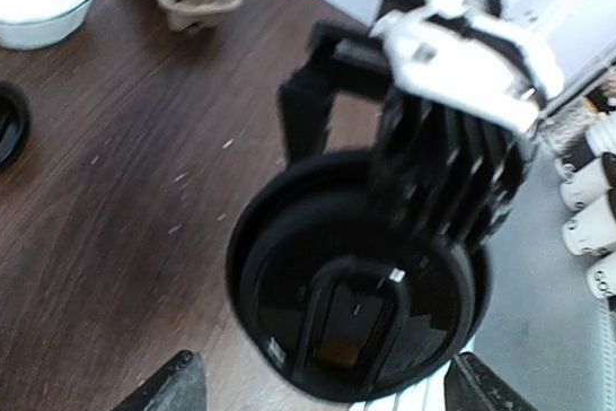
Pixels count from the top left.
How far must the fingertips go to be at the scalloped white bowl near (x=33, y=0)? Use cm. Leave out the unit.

40.2

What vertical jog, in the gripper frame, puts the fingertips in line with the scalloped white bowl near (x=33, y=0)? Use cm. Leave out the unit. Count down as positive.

-13.4

